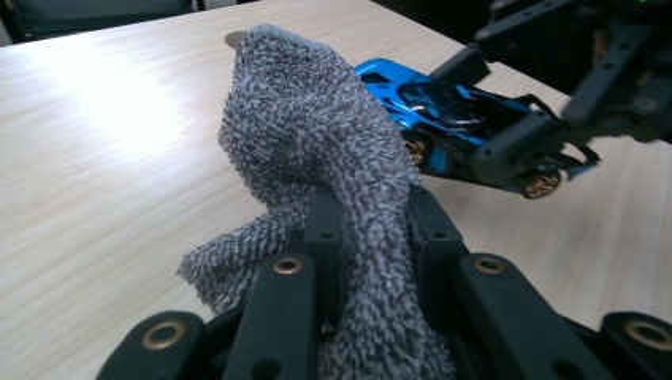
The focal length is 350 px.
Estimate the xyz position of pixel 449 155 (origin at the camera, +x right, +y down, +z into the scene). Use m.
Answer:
(0.053, -0.016, 0.161)

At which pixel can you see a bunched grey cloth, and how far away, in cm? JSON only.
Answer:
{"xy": [317, 143], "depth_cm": 10.0}

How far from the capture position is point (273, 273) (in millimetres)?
68

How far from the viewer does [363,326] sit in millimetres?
71

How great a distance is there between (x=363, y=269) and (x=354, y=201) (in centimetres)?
1.9

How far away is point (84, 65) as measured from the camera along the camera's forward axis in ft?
0.941

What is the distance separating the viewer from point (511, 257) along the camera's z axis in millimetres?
229

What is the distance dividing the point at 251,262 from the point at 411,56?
0.385m

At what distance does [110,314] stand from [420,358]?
0.158m

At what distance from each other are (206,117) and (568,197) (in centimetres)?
30.2

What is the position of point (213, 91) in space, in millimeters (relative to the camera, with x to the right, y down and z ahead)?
(-106, -85, 295)

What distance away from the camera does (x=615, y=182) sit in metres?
0.311

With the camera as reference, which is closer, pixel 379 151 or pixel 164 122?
pixel 379 151

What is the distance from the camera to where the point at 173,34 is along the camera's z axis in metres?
0.349

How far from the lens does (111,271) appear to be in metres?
0.175

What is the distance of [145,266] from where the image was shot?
18.1cm

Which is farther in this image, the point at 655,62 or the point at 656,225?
the point at 656,225

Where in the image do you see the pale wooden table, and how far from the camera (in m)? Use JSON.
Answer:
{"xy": [102, 135], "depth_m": 0.237}

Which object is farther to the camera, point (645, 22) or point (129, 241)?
point (129, 241)
